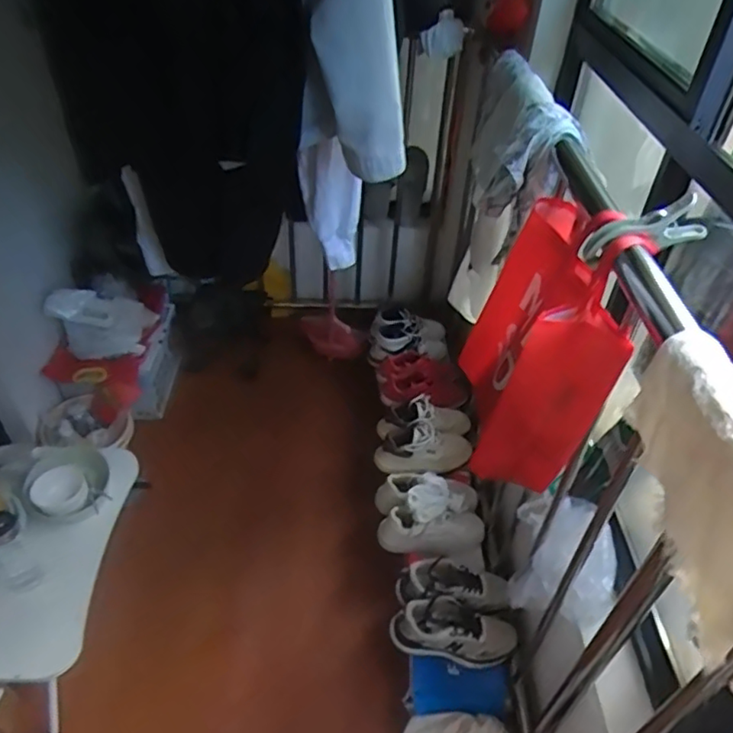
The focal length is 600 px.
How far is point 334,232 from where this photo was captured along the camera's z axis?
1.139m

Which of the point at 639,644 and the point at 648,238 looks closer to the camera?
the point at 648,238

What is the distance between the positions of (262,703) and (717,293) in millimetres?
1398

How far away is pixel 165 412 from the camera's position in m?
1.926

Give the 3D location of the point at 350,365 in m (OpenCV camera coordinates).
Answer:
(-0.055, -0.004, 2.114)

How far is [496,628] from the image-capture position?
1348mm

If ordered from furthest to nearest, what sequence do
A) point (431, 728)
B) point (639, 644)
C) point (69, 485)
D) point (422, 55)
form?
point (422, 55) > point (69, 485) > point (431, 728) > point (639, 644)

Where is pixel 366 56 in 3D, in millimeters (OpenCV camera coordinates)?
(1, -418, 813)

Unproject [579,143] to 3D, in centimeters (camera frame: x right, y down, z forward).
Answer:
(37.6, -39.4, 106.6)

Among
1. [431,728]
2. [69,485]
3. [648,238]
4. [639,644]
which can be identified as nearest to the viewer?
[648,238]

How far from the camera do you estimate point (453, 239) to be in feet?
6.654

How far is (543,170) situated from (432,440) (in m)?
0.808

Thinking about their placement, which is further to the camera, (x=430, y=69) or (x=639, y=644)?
(x=430, y=69)

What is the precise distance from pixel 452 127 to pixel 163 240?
3.255 feet

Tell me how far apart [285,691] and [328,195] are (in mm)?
1191

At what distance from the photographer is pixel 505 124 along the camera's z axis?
1.257m

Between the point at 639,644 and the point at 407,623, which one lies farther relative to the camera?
the point at 407,623

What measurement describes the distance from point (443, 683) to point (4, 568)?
990 mm

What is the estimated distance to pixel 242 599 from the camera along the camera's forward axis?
172.5cm

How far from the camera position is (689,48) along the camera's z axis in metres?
1.231

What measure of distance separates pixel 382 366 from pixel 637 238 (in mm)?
1131

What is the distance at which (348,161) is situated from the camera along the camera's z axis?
98.4cm

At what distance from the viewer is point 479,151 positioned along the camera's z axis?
138.7 centimetres
